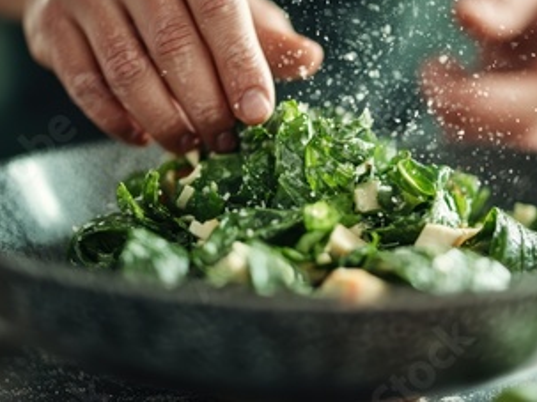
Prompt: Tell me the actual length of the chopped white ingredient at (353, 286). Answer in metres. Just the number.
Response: 0.026

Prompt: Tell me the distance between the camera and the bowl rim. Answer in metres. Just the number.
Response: 0.626

